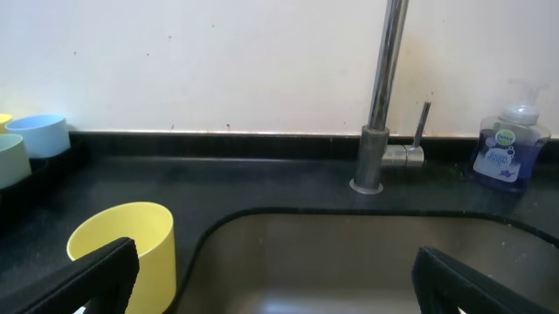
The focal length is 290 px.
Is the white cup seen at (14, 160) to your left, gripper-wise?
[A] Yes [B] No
A
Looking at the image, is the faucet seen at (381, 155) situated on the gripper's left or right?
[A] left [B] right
B
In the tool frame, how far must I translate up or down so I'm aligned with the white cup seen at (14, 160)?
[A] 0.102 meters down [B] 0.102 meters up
A
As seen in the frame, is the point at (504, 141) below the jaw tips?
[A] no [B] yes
A
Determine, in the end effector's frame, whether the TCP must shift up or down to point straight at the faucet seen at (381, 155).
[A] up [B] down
B
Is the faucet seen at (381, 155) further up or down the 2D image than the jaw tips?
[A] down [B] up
B
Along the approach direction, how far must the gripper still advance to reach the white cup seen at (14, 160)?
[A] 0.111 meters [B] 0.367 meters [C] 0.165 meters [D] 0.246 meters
D
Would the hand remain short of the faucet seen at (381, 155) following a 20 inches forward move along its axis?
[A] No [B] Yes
A
